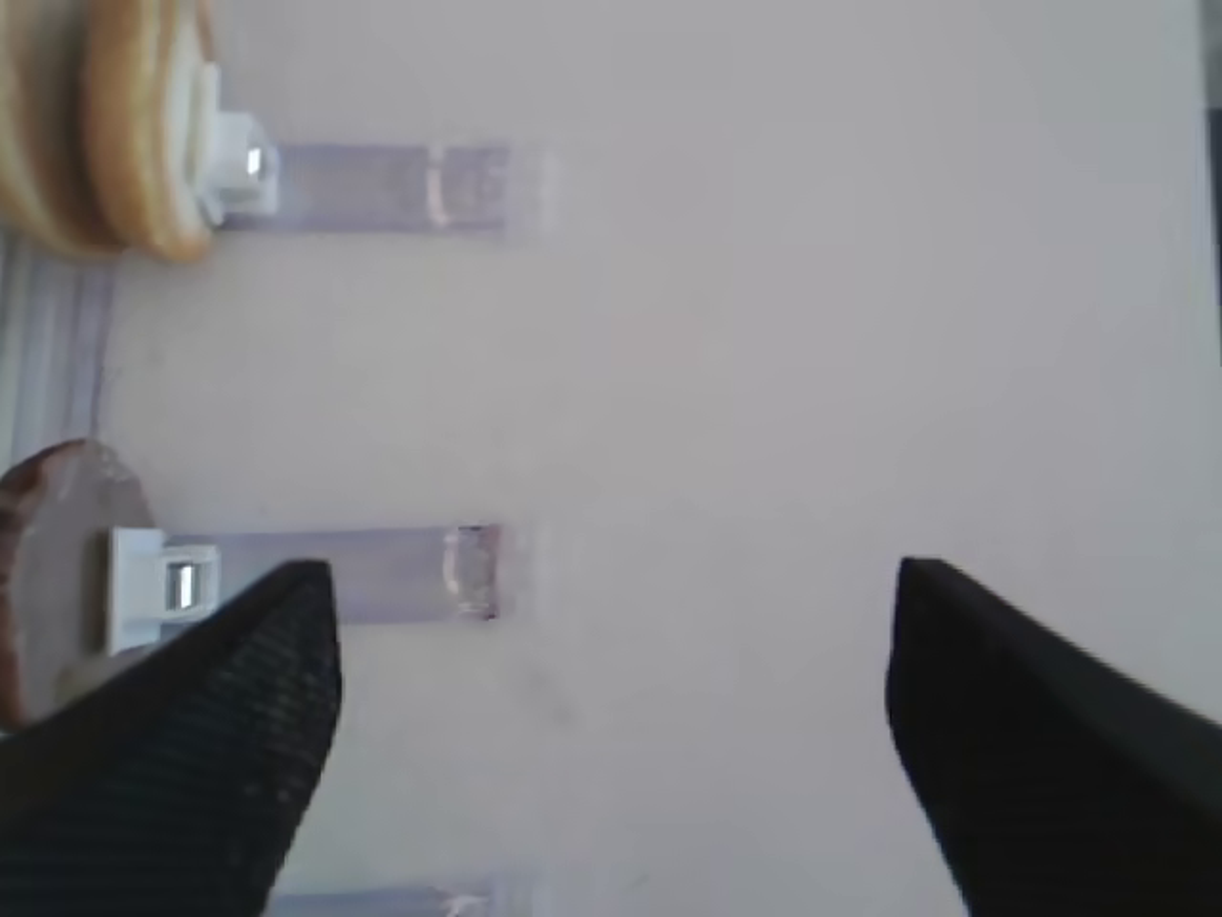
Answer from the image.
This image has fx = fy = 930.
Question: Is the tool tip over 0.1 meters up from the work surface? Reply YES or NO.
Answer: YES

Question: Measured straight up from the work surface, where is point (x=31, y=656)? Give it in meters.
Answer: 0.085 meters

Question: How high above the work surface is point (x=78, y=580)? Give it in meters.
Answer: 0.063 meters

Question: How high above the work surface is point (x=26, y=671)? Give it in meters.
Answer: 0.086 meters

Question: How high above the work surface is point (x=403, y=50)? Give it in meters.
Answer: 0.000 meters

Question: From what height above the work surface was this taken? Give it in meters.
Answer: 0.356 meters

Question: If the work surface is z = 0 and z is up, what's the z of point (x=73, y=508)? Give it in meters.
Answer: 0.068 meters

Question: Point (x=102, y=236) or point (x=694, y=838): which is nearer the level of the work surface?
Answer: point (x=694, y=838)

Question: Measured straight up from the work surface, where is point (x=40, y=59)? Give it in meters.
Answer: 0.084 meters

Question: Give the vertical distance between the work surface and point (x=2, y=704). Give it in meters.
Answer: 0.088 meters

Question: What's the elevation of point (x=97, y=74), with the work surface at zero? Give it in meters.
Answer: 0.091 meters

